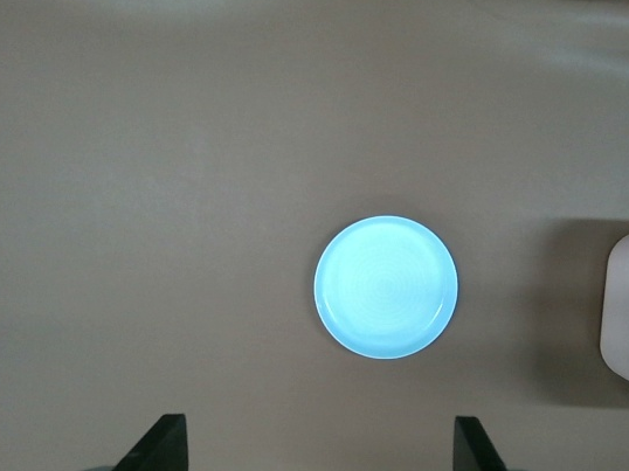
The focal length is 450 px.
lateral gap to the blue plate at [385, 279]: Right: 58mm.
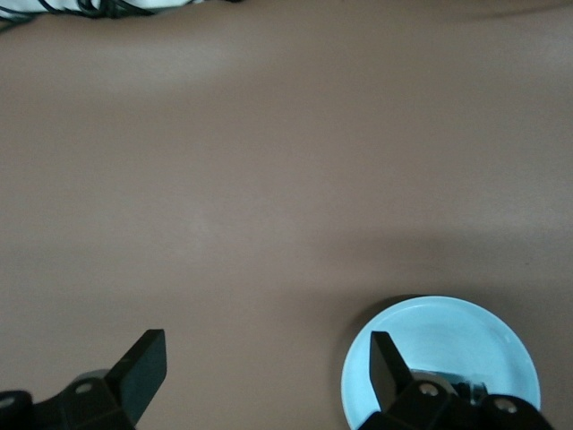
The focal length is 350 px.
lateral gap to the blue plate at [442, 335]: Right: 168mm.
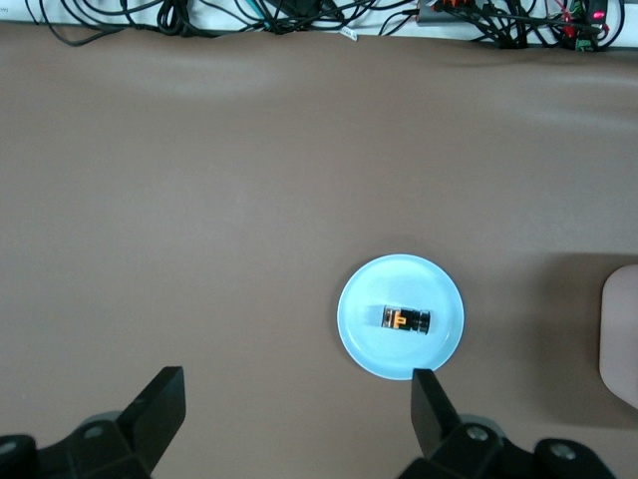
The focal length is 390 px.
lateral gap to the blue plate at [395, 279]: Right: 120mm.
